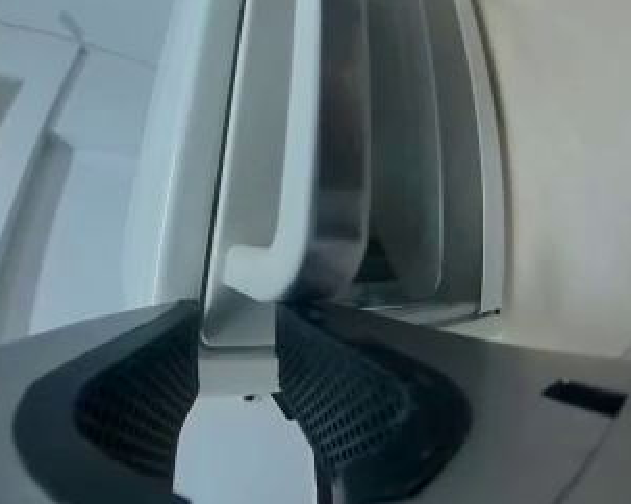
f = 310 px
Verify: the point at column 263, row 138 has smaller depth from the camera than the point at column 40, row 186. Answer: yes
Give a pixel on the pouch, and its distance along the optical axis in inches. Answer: I can't see the pouch here.
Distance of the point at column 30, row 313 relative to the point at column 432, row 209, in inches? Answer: That's roughly 55.4 inches.
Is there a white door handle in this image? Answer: yes
